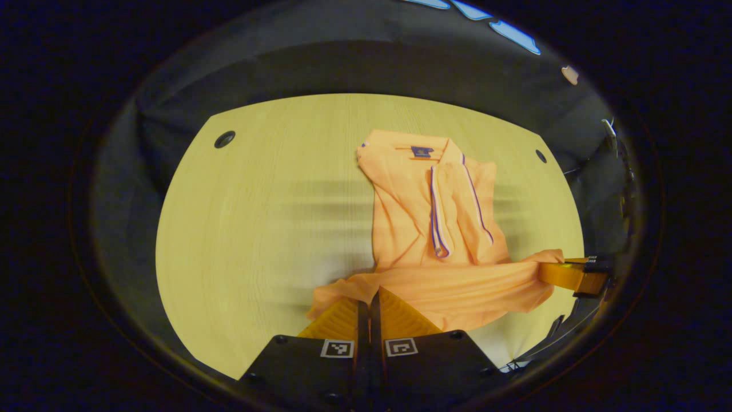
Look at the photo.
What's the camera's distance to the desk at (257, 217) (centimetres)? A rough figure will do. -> 25 cm
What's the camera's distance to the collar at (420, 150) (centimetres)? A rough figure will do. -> 32 cm
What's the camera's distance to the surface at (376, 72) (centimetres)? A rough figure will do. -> 34 cm
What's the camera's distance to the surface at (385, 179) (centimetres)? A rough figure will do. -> 28 cm
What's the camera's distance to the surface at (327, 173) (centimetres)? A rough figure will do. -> 30 cm
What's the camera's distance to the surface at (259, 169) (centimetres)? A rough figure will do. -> 30 cm
